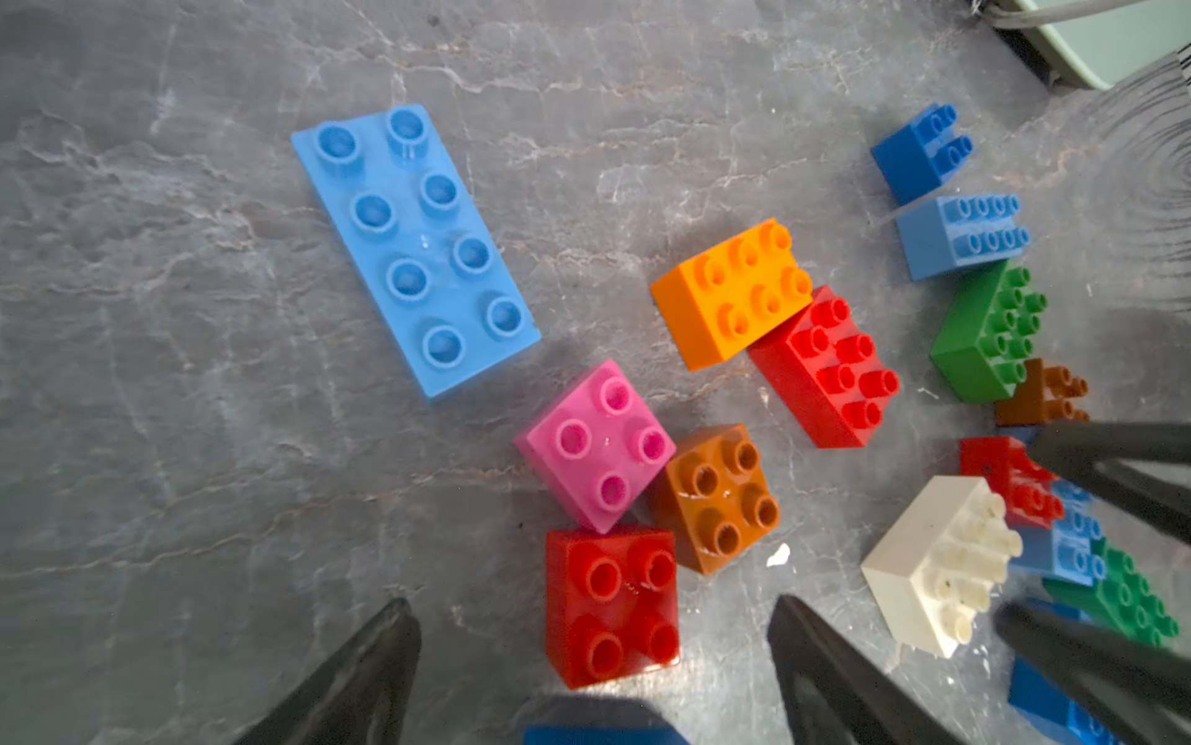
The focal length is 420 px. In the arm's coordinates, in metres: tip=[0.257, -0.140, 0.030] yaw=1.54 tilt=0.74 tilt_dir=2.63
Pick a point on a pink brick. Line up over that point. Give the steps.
Pink brick: pixel (596, 446)
Where the gripper would land: (580, 604)
Offset right in the image ≈ 0.005 m
Offset up in the image ≈ 0.036 m
Image right, in the arm's axes = (cos(yaw), sin(yaw)) = (cos(1.54), sin(1.54)) = (0.031, 1.000)
Image up, in the arm's axes = (-sin(yaw), cos(yaw)) = (-1.000, 0.031)
Move = offset right × image right + offset up × image up = 0.005 × (0.031, 1.000) + 0.036 × (-1.000, 0.031) = (-0.036, 0.006) m
Goal = tip + move = (0.257, -0.140) + (-0.036, 0.006) = (0.221, -0.134) m
Length of the move = √((-0.036)² + 0.006²) = 0.036 m
Lined up before the move (within 0.02 m)? 0.036 ≥ 0.02, so no
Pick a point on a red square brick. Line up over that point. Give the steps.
Red square brick: pixel (612, 603)
Where the gripper would land: (580, 604)
Offset right in the image ≈ 0.008 m
Offset up in the image ≈ -0.001 m
Image right, in the arm's axes = (cos(yaw), sin(yaw)) = (cos(1.54), sin(1.54)) = (0.031, 1.000)
Image up, in the arm's axes = (-sin(yaw), cos(yaw)) = (-1.000, 0.031)
Move = offset right × image right + offset up × image up = 0.008 × (0.031, 1.000) + (-0.001) × (-1.000, 0.031) = (0.001, 0.008) m
Goal = tip + move = (0.257, -0.140) + (0.001, 0.008) = (0.258, -0.132) m
Length of the move = √(0.001² + 0.008²) = 0.008 m
Lined up before the move (within 0.02 m)? 0.008 < 0.02, so yes
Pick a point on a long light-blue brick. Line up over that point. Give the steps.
Long light-blue brick: pixel (414, 251)
Where the gripper would land: (580, 604)
Offset right in the image ≈ -0.042 m
Offset up in the image ≈ 0.079 m
Image right, in the arm's axes = (cos(yaw), sin(yaw)) = (cos(1.54), sin(1.54)) = (0.031, 1.000)
Image up, in the arm's axes = (-sin(yaw), cos(yaw)) = (-1.000, 0.031)
Move = offset right × image right + offset up × image up = -0.042 × (0.031, 1.000) + 0.079 × (-1.000, 0.031) = (-0.080, -0.040) m
Goal = tip + move = (0.257, -0.140) + (-0.080, -0.040) = (0.177, -0.180) m
Length of the move = √((-0.080)² + (-0.040)²) = 0.089 m
Lined up before the move (within 0.02 m)? 0.089 ≥ 0.02, so no
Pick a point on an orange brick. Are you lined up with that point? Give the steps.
Orange brick: pixel (734, 294)
Where the gripper would land: (580, 604)
Offset right in the image ≈ 0.053 m
Offset up in the image ≈ 0.082 m
Image right, in the arm's axes = (cos(yaw), sin(yaw)) = (cos(1.54), sin(1.54)) = (0.031, 1.000)
Image up, in the arm's axes = (-sin(yaw), cos(yaw)) = (-1.000, 0.031)
Move = offset right × image right + offset up × image up = 0.053 × (0.031, 1.000) + 0.082 × (-1.000, 0.031) = (-0.080, 0.056) m
Goal = tip + move = (0.257, -0.140) + (-0.080, 0.056) = (0.177, -0.084) m
Length of the move = √((-0.080)² + 0.056²) = 0.098 m
Lined up (within 0.02 m)? 0.098 ≥ 0.02, so no
